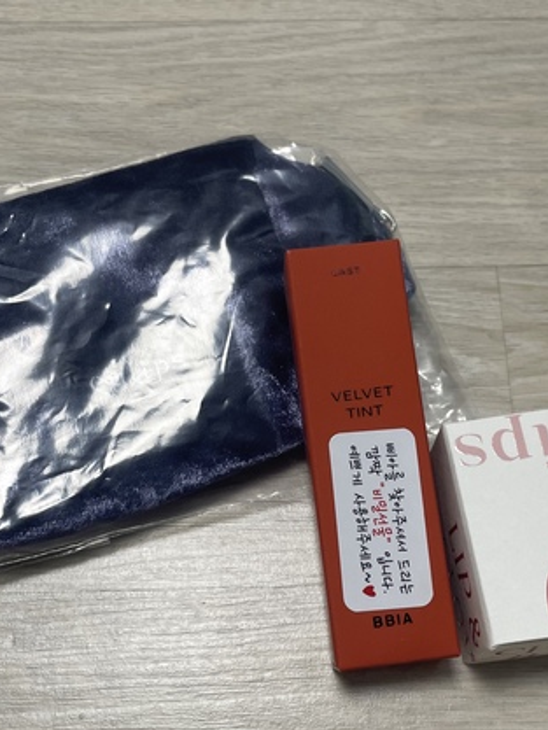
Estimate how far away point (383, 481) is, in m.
0.159
